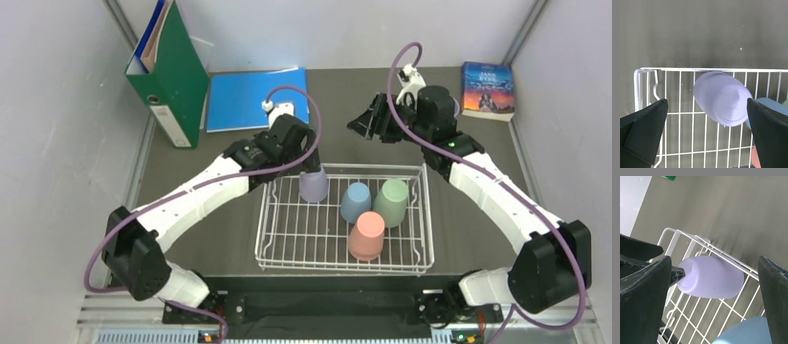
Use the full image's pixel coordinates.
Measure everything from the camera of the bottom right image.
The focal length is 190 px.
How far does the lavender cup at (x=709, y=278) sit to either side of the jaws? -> About 1.1 cm to the left, I think.
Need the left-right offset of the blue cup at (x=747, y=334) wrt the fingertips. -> Roughly 4.0 cm to the right.
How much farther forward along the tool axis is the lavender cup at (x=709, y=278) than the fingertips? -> It's 5.7 cm.
